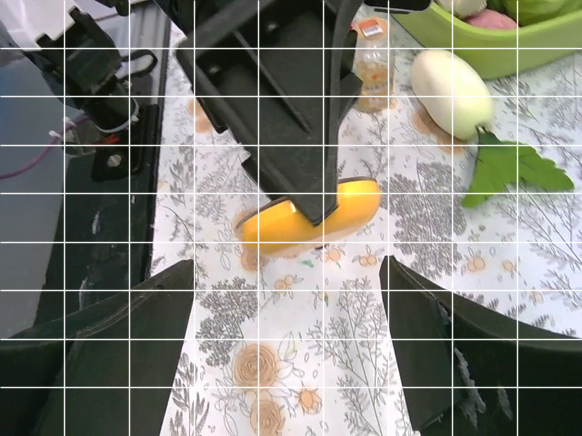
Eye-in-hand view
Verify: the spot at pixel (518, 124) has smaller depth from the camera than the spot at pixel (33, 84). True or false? True
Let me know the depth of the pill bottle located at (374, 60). About 37.3 centimetres
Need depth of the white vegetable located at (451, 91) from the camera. About 36.4 centimetres
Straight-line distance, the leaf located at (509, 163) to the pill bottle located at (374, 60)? About 16.9 centimetres
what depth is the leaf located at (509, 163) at About 32.9 centimetres
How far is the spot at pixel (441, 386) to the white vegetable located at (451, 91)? About 34.9 centimetres
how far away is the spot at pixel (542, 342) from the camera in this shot About 6.6 centimetres
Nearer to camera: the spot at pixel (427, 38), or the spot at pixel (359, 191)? The spot at pixel (359, 191)
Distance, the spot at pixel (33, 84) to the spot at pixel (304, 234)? About 68.5 centimetres
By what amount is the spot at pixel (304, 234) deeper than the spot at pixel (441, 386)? About 6.0 centimetres
